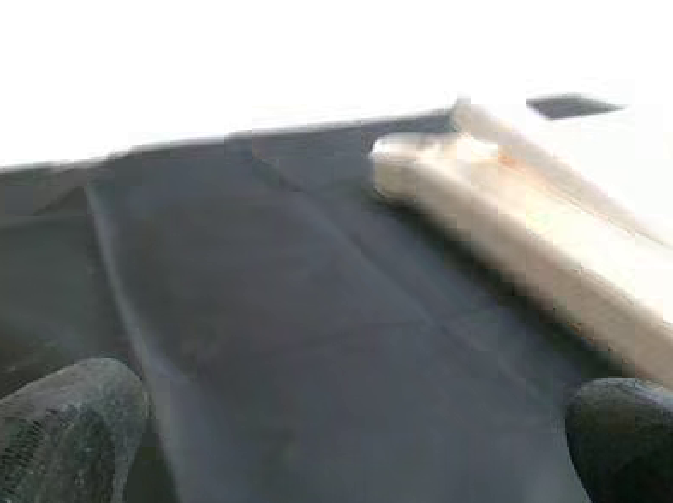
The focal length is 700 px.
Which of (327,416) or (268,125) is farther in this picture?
(268,125)

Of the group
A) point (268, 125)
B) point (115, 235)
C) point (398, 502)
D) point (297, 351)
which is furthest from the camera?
point (268, 125)

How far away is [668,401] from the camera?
84mm

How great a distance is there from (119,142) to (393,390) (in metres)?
0.44

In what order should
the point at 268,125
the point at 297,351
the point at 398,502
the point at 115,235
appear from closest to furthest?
the point at 398,502 < the point at 297,351 < the point at 115,235 < the point at 268,125

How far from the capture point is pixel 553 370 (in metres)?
0.40

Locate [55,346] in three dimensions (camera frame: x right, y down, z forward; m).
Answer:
(-0.168, 0.057, 0.411)

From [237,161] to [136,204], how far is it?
13.1cm

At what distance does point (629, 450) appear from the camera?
84mm

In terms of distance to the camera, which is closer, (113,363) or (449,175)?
(113,363)

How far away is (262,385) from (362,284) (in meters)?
0.12

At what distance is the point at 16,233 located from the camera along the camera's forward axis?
54.5 centimetres

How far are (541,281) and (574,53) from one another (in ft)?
1.70

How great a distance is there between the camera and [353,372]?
39.3 cm

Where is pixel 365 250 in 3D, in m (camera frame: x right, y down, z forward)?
(0.021, 0.000, 0.519)

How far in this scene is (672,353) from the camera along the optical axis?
380 mm

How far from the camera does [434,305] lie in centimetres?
45.3

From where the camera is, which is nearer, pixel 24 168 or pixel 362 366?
pixel 362 366

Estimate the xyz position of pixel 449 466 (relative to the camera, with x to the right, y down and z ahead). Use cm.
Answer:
(5.4, 10.3, 33.1)

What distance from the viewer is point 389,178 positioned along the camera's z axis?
1.957 feet

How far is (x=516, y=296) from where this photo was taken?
18.37 inches

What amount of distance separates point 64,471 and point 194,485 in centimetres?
26.8

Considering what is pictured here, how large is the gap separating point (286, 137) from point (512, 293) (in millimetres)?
373
